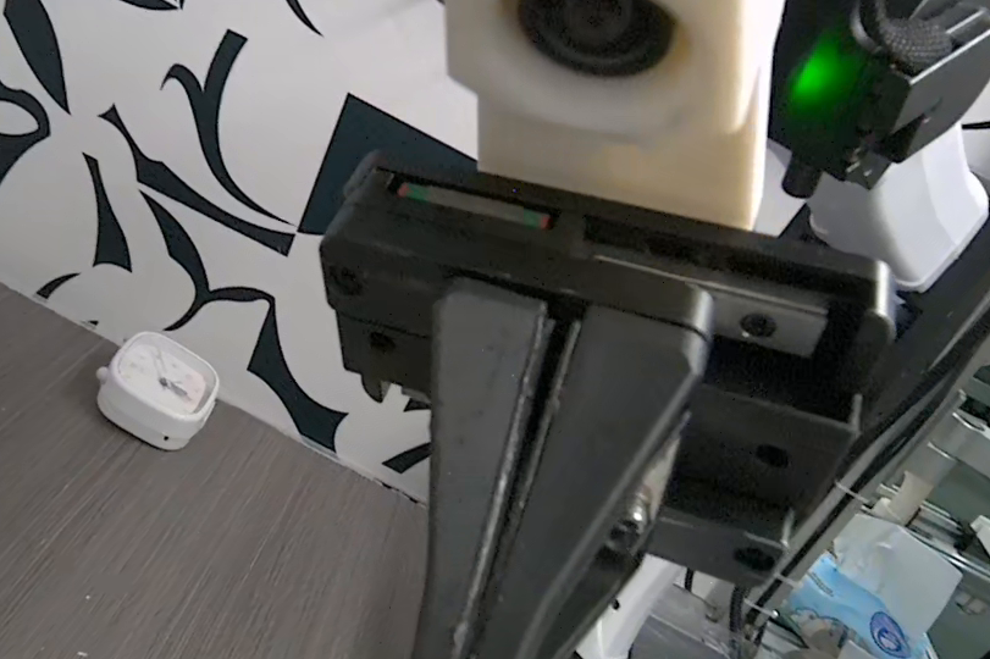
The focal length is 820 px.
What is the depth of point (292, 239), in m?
0.79
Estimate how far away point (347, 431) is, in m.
0.86
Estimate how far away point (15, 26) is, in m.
0.77
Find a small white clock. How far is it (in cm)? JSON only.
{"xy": [160, 386], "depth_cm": 70.9}
